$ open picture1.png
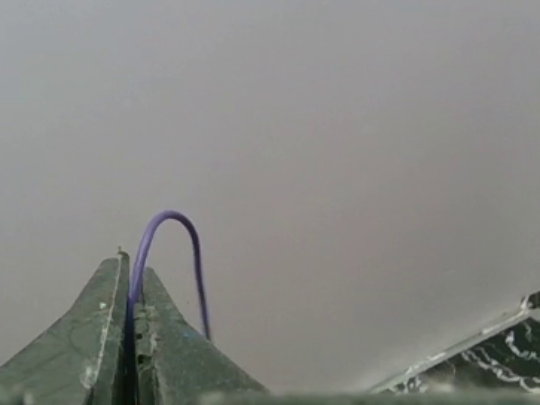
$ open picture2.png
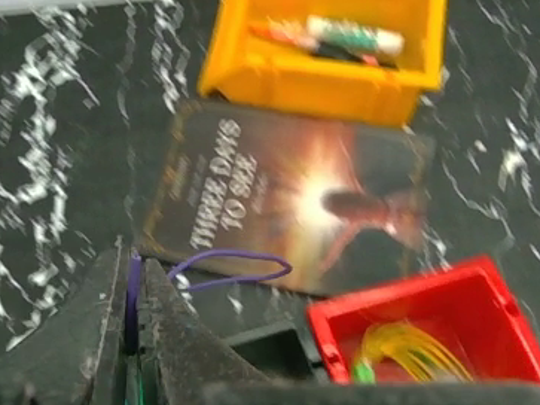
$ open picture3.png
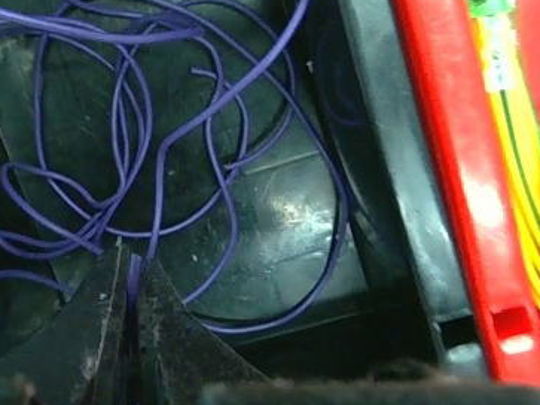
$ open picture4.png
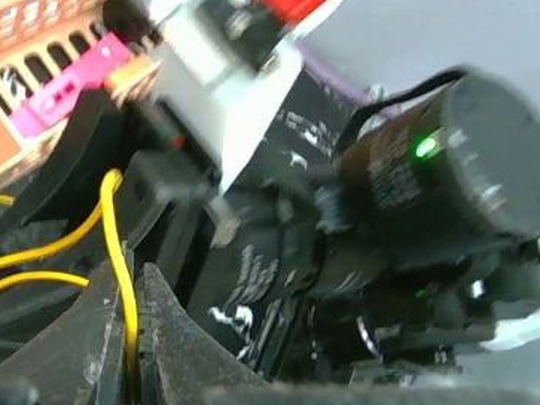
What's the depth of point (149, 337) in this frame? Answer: 94 mm
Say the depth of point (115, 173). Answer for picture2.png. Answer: 533 mm
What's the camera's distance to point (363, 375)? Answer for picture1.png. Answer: 995 mm
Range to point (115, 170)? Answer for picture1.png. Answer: 705 mm
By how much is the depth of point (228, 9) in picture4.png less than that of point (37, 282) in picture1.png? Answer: 521 mm
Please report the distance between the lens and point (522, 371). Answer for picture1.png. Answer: 979 mm
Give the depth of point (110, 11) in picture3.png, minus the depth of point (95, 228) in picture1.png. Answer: -530 mm
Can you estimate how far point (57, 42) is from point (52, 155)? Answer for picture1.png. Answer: 120 mm
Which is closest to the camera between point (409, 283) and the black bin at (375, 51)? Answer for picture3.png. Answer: the black bin at (375, 51)
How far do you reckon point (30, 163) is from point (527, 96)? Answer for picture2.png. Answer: 424 mm
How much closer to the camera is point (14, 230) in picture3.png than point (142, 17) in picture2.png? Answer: 425 mm
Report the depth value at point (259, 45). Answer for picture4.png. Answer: 189 mm
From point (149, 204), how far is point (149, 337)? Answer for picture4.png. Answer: 98 mm
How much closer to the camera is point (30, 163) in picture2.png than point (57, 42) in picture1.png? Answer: 92 mm
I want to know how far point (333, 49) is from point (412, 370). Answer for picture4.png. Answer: 355 mm
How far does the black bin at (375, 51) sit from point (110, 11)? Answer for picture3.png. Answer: 97 mm
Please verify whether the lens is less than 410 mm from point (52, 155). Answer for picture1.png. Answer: no
